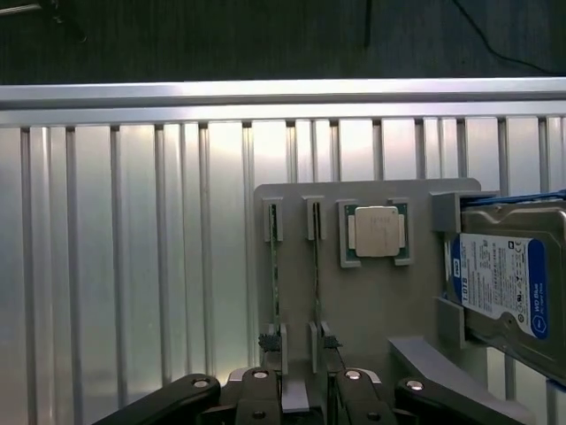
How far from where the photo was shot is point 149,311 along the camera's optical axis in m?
0.31

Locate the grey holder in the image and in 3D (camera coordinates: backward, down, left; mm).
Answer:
[371, 310], at (-311, 84, -80)

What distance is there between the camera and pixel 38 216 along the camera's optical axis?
30.9cm

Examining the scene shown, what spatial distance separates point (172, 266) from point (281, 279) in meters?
0.10

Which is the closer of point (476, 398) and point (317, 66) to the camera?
point (476, 398)

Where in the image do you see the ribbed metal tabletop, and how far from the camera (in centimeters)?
[133, 266], 31.2 centimeters

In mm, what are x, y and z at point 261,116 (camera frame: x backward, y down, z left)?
(-319, -92, 19)

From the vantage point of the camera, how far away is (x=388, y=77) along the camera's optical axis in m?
1.22

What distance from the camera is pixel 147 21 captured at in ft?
3.87

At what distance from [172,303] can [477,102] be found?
0.34 metres

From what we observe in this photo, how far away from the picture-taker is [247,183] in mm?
318

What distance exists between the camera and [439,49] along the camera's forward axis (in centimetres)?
123.1

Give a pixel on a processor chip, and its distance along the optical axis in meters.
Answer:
[376,232], 0.299 meters

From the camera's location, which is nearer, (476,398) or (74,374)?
(476,398)

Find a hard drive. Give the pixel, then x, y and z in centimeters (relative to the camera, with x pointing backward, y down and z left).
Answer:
[500, 283], at (-23.5, 4.6, -14.9)

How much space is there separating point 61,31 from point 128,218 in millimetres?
1220

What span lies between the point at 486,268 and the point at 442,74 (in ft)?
3.92

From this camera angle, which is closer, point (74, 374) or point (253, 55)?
point (74, 374)

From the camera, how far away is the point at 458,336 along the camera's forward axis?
27.9 cm

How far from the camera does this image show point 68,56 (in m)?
1.16

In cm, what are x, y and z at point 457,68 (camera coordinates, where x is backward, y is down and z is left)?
(-123.2, -52.8, -62.6)

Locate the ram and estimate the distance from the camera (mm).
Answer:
[316,266], 307 mm
